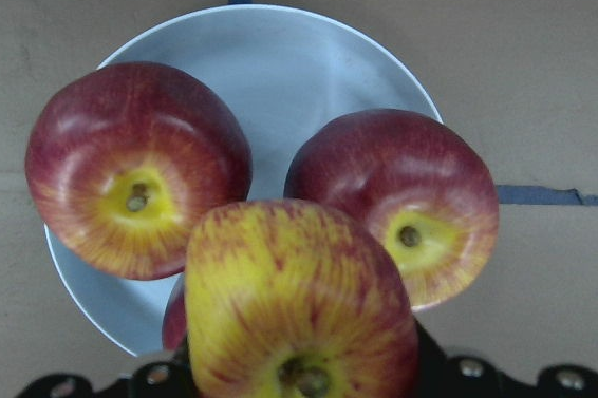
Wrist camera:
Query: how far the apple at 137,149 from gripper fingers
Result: Approximately 7.7 centimetres
